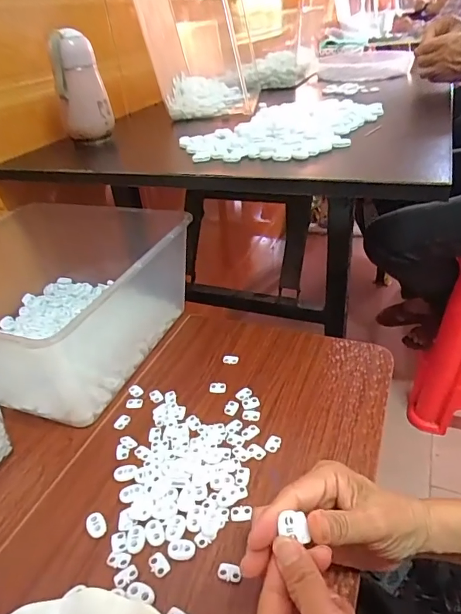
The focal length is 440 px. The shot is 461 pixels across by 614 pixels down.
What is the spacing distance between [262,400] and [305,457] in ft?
0.28

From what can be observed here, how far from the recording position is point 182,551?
355 millimetres

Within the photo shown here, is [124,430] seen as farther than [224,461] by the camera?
Yes

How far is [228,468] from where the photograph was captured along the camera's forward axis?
41.9cm

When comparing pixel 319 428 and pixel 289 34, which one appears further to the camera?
pixel 289 34

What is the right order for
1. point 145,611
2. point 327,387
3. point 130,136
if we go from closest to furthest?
point 145,611
point 327,387
point 130,136

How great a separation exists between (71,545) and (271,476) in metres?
0.18

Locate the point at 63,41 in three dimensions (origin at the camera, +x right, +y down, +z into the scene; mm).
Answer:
(-231, -367, 603)

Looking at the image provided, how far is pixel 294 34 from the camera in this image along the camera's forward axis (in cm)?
186.9

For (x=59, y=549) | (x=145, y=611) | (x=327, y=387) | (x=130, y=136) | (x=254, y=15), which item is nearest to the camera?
(x=145, y=611)

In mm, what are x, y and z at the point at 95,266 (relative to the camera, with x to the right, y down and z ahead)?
(-223, -67, 717)

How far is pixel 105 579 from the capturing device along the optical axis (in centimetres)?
34.7

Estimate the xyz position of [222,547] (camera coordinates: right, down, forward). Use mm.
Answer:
(-7, 199, 360)

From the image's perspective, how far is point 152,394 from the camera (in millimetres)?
509

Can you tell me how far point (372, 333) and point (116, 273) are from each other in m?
0.98

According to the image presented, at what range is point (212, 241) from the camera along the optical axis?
5.891ft

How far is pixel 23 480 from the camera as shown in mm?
434

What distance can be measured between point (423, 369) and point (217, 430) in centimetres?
80.7

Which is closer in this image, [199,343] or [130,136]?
[199,343]

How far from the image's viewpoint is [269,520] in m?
0.28

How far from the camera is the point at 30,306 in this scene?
672 mm

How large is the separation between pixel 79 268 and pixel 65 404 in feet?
0.98

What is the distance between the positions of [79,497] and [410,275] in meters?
0.76
